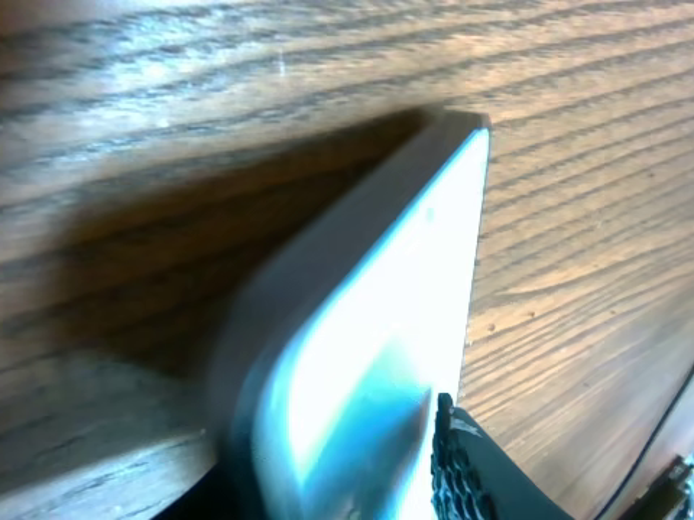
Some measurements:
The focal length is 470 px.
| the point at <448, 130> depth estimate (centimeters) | 9.1 |
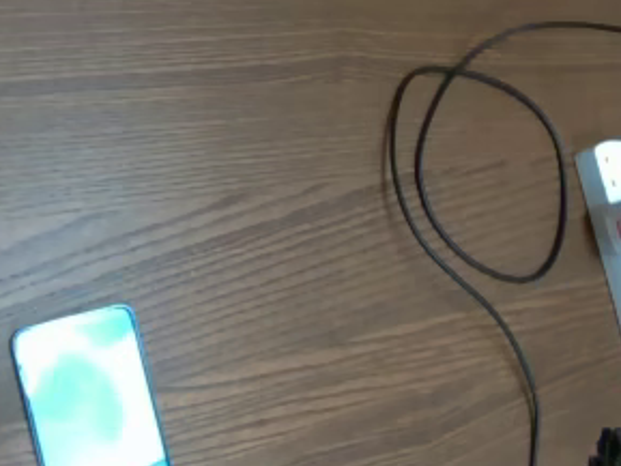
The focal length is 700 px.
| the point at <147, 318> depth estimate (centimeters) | 45.5 |
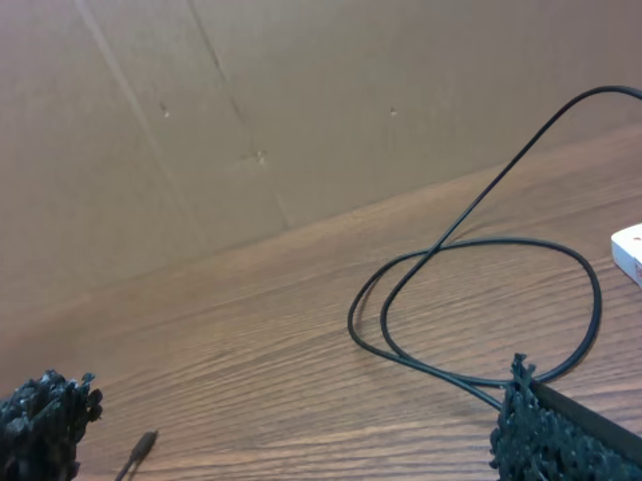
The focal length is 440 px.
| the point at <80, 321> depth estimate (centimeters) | 65.4 |
